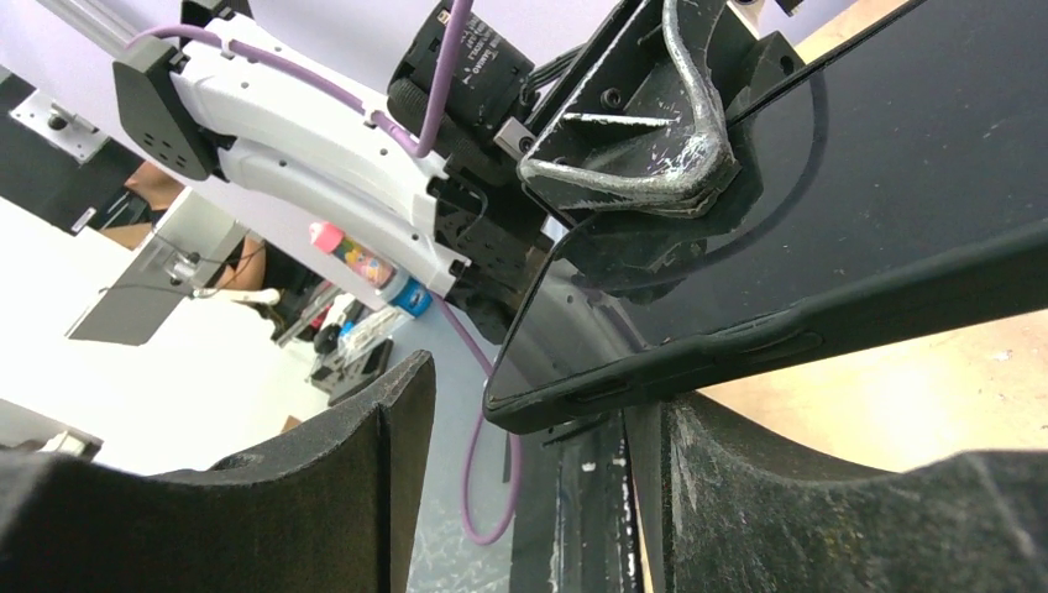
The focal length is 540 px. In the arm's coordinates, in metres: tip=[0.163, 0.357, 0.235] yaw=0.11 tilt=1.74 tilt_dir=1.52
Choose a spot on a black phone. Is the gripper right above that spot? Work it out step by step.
Black phone: pixel (868, 243)
Spot straight below the gripper: (528, 360)
Gap right in the image ≈ 0.080 m
Gap up in the image ≈ -0.042 m, ignoring height (the point only appears above the landing spot because of the viewpoint)
Image right, in the arm's axes = (cos(yaw), sin(yaw)) = (cos(0.11), sin(0.11)) = (0.994, 0.110)
Image up, in the arm's axes = (-sin(yaw), cos(yaw)) = (-0.110, 0.994)
Move = gap right × image right + gap up × image up = 0.080 × (0.994, 0.110) + (-0.042) × (-0.110, 0.994) = (0.084, -0.033) m
New position = tip + move = (0.163, 0.357) + (0.084, -0.033) = (0.247, 0.324) m
Distance to move = √(0.084² + (-0.033)²) = 0.090 m
Lined up (within 0.02 m)? 0.090 ≥ 0.02, so no
